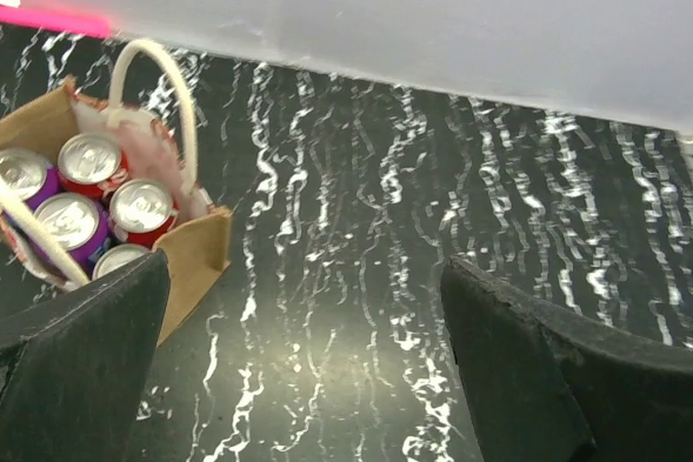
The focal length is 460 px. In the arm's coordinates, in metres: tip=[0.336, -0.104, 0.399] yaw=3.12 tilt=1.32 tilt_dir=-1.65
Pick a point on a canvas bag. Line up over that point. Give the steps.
Canvas bag: at (197, 258)
Spot straight below the gripper: (224, 376)
Gap right in the picture ≈ -0.040 m
Gap up in the picture ≈ 0.106 m
Picture right, in the arm's axes = (cos(yaw), sin(yaw)) = (cos(3.12), sin(3.12)) = (-1.000, 0.022)
Picture up, in the arm's axes = (-sin(yaw), cos(yaw)) = (-0.022, -1.000)
Move = gap right × picture right + gap up × picture up = -0.040 × (-1.000, 0.022) + 0.106 × (-0.022, -1.000) = (0.038, -0.107) m
Goal = tip + move = (0.336, -0.104) + (0.038, -0.107) = (0.374, -0.211) m
Distance to move = √(0.038² + (-0.107)²) = 0.114 m
Lined up to begin with (within 0.02 m)? 0.114 ≥ 0.02, so no
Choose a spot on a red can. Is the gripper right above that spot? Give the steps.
Red can: at (140, 206)
Spot straight below the gripper: (224, 376)
Gap right in the picture ≈ -0.095 m
Gap up in the picture ≈ 0.134 m
Picture right, in the arm's axes = (cos(yaw), sin(yaw)) = (cos(3.12), sin(3.12)) = (-1.000, 0.022)
Picture up, in the arm's axes = (-sin(yaw), cos(yaw)) = (-0.022, -1.000)
Move = gap right × picture right + gap up × picture up = -0.095 × (-1.000, 0.022) + 0.134 × (-0.022, -1.000) = (0.092, -0.136) m
Goal = tip + move = (0.336, -0.104) + (0.092, -0.136) = (0.428, -0.240) m
Distance to move = √(0.092² + (-0.136)²) = 0.164 m
Lined up (within 0.02 m)? 0.164 ≥ 0.02, so no
